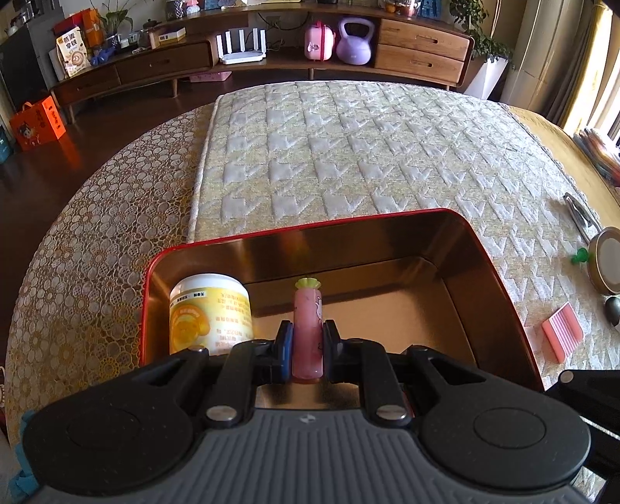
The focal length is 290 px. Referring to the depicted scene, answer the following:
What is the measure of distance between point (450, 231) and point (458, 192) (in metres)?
0.125

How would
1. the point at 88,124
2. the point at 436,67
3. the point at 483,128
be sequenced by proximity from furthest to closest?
1. the point at 88,124
2. the point at 436,67
3. the point at 483,128

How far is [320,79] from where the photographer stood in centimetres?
144.4

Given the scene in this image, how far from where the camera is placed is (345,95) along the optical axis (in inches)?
13.55

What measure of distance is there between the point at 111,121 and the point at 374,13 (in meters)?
1.552

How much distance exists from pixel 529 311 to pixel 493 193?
0.139 meters

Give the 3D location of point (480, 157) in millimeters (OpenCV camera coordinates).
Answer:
(216, -125, 299)

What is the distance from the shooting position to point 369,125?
31.7 centimetres

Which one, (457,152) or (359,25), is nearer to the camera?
(457,152)

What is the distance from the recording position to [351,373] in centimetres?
9.2

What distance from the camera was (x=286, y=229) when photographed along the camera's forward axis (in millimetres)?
147

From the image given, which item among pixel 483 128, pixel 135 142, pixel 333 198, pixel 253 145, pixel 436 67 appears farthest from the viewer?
pixel 436 67

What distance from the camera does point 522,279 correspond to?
205mm

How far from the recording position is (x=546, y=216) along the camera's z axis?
0.823 ft

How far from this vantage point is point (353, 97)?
1.138 feet

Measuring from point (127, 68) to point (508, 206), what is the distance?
178.3 cm

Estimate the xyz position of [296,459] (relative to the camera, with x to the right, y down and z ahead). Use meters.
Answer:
(-0.002, 0.039, 0.046)

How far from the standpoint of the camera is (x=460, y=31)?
1056 millimetres

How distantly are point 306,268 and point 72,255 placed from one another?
0.753 ft

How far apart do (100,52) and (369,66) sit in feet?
5.386

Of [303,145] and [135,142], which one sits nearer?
[303,145]

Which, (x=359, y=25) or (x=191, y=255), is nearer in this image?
(x=191, y=255)

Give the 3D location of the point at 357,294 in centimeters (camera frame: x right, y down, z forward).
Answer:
(3.4, 2.4, 19.1)
